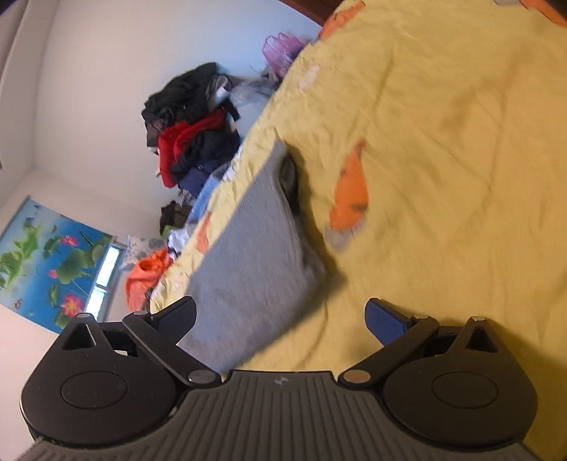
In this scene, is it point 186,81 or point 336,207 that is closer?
point 336,207

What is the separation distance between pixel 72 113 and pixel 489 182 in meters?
3.072

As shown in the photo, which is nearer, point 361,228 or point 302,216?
point 361,228

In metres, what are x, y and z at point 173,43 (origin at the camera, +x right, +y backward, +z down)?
(-0.876, -1.596, -1.583)

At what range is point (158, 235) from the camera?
283.2 centimetres

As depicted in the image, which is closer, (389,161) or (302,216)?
(389,161)

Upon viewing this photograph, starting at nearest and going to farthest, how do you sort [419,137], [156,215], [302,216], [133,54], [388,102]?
[419,137]
[388,102]
[302,216]
[133,54]
[156,215]

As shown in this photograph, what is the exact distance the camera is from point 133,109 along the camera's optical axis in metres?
1.972

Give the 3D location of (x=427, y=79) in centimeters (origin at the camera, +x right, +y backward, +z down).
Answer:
(11.2, -15.2, -12.0)

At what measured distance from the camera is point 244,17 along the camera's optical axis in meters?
1.506

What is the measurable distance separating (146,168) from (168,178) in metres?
0.888

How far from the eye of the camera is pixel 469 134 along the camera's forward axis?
0.113 metres

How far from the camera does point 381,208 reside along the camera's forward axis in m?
0.166

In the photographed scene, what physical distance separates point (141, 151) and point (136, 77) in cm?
79.6

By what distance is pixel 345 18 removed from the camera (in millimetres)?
345

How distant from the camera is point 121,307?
2101mm

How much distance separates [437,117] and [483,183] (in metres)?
0.063

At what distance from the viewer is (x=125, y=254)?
7.967 feet

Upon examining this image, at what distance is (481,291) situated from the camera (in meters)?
0.089

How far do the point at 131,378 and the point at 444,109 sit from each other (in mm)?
204

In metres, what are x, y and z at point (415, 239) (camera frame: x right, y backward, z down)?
(0.075, -0.133, 0.001)

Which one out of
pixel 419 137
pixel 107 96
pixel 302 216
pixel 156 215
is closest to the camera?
pixel 419 137

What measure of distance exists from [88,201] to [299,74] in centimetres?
303.5
